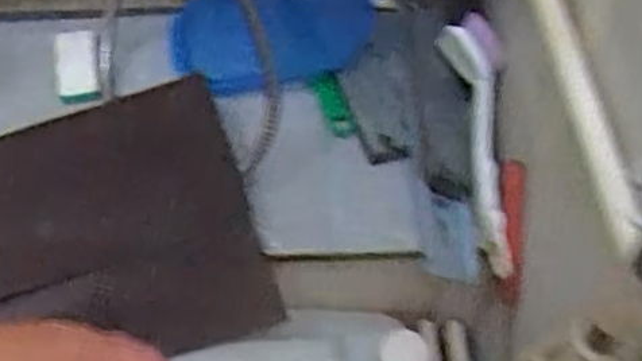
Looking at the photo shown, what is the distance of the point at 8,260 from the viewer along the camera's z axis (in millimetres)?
732

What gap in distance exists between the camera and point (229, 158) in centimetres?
72.7

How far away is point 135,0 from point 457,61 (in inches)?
13.58

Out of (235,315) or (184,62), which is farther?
(184,62)

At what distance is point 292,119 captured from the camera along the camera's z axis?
0.81 metres

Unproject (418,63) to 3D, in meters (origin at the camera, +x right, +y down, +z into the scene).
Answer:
(0.095, -0.113, 0.817)

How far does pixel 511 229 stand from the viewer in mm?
710

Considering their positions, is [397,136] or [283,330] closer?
[283,330]

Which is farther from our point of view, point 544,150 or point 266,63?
point 266,63

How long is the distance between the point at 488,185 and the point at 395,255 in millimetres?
102

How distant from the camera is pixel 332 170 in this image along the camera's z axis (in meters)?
0.80

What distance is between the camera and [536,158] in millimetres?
700

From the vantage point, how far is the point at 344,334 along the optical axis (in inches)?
27.79

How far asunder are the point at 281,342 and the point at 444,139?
236 mm

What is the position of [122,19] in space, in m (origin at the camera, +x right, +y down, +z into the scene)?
(-0.210, -0.169, 0.867)

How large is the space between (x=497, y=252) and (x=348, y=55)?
0.25m

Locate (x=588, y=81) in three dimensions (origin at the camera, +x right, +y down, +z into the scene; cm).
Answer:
(21.3, -7.8, 67.5)

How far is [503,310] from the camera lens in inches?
29.46

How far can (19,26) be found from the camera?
824 millimetres

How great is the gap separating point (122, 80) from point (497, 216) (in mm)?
411

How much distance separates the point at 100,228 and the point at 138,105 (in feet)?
0.39
